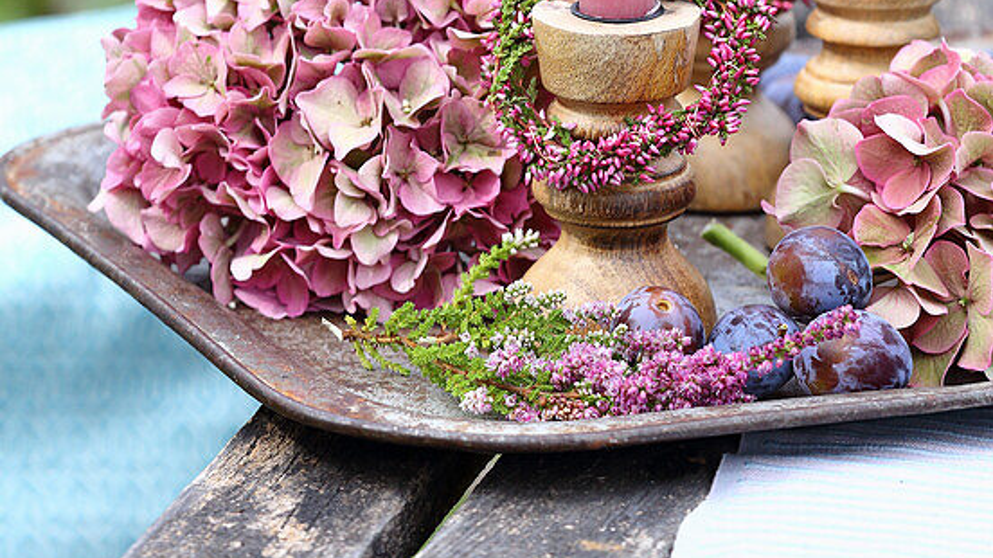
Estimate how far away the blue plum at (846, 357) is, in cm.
151.0
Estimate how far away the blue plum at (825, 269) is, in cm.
153.1
